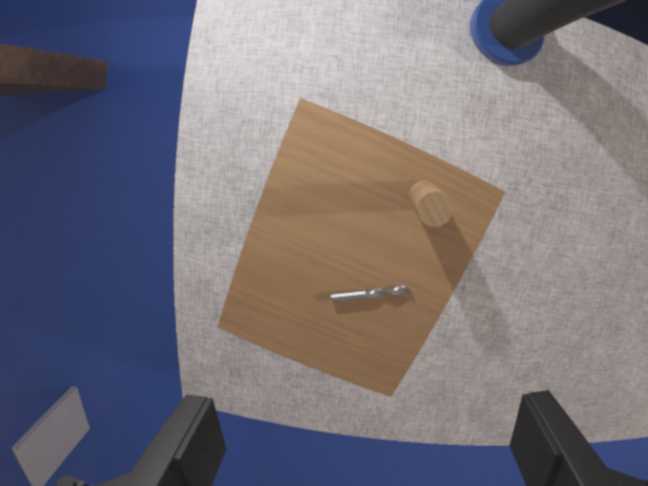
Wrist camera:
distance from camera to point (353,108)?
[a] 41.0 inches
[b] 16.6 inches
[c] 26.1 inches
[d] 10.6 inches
b
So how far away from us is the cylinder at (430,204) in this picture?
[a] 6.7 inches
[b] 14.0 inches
b
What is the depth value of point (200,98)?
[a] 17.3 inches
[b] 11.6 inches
a
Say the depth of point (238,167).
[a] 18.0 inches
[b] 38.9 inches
a
